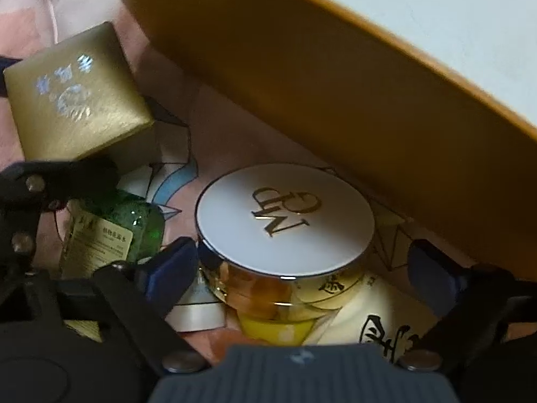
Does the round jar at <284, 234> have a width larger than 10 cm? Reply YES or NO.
NO.
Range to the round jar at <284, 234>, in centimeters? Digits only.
14.4
